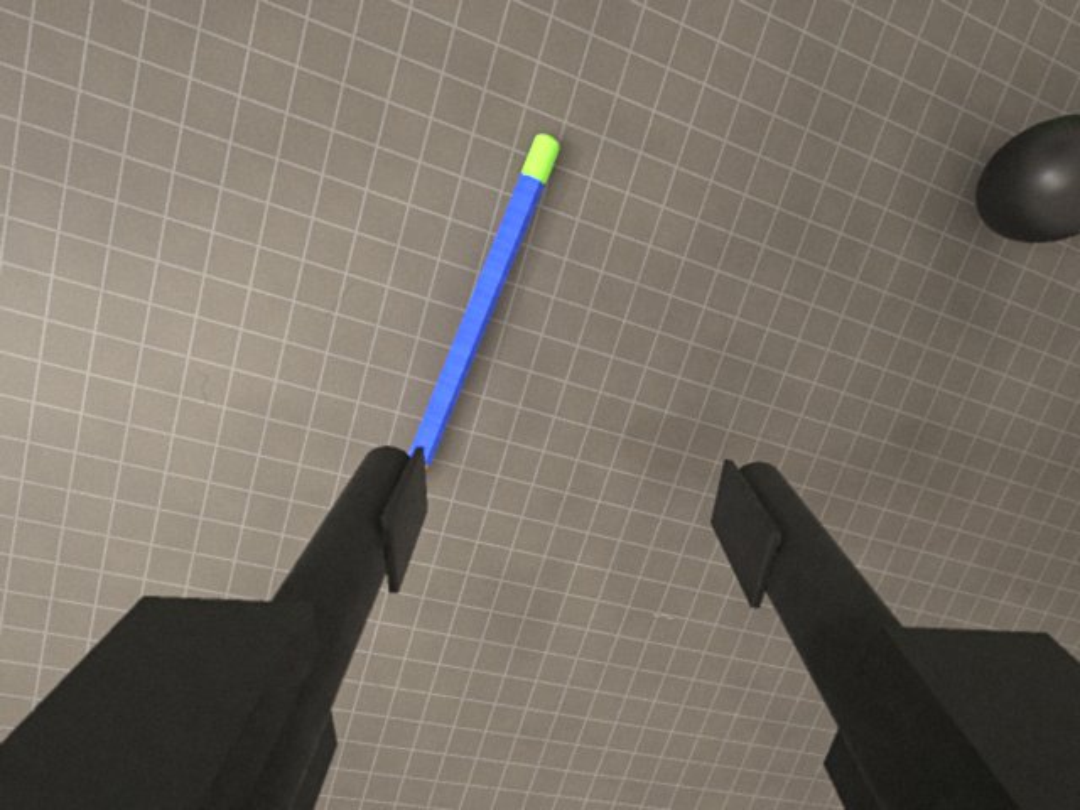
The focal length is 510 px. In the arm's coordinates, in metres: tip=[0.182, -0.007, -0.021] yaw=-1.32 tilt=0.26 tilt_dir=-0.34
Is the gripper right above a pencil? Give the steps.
Pencil: at (486, 294)
Going straight down, the gripper lands at: (535, 420)
Offset right in the picture ≈ -0.020 m
Offset up in the picture ≈ 0.047 m
Picture right, in the arm's axes = (cos(yaw), sin(yaw)) = (cos(-1.32), sin(-1.32)) = (0.248, -0.969)
Picture up, in the arm's axes = (-sin(yaw), cos(yaw)) = (0.969, 0.248)
Move = offset right × picture right + offset up × picture up = -0.020 × (0.248, -0.969) + 0.047 × (0.969, 0.248) = (0.041, 0.031) m
New position = tip + move = (0.182, -0.007) + (0.041, 0.031) = (0.223, 0.024) m
Distance to move = √(0.041² + 0.031²) = 0.051 m
Lined up (within 0.02 m)? 0.051 ≥ 0.02, so no
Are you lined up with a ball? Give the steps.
Ball: at (1035, 184)
Going straight down, the gripper lands at: (535, 420)
Offset right in the picture ≈ 0.165 m
Offset up in the picture ≈ 0.091 m
Picture right, in the arm's axes = (cos(yaw), sin(yaw)) = (cos(-1.32), sin(-1.32)) = (0.248, -0.969)
Picture up, in the arm's axes = (-sin(yaw), cos(yaw)) = (0.969, 0.248)
Move = offset right × picture right + offset up × picture up = 0.165 × (0.248, -0.969) + 0.091 × (0.969, 0.248) = (0.129, -0.137) m
New position = tip + move = (0.182, -0.007) + (0.129, -0.137) = (0.311, -0.144) m
Distance to move = √(0.129² + (-0.137)²) = 0.188 m
Lined up (within 0.02 m)? 0.188 ≥ 0.02, so no
